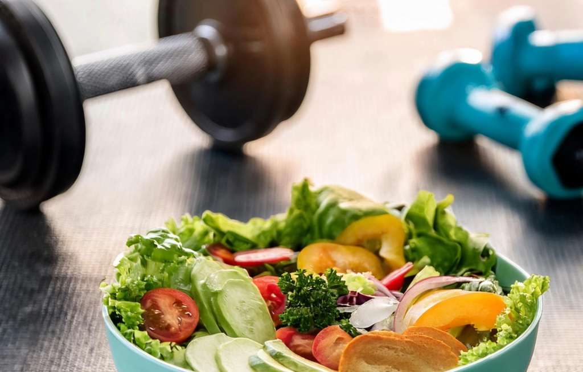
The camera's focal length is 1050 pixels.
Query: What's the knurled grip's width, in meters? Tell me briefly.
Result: It measures about 0.023 metres.
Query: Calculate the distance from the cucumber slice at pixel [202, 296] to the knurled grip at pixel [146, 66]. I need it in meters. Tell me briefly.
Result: Roughly 0.323 metres in a straight line.
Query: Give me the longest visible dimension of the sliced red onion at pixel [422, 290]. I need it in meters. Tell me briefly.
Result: It comes to about 0.061 metres.
